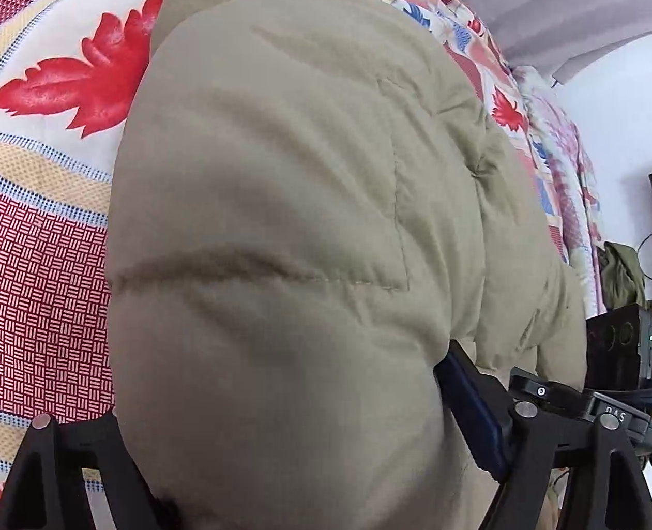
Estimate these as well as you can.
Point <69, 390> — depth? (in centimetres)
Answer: 9.6 centimetres
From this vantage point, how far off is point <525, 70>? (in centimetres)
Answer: 79.1 centimetres
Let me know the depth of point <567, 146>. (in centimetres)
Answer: 75.5 centimetres
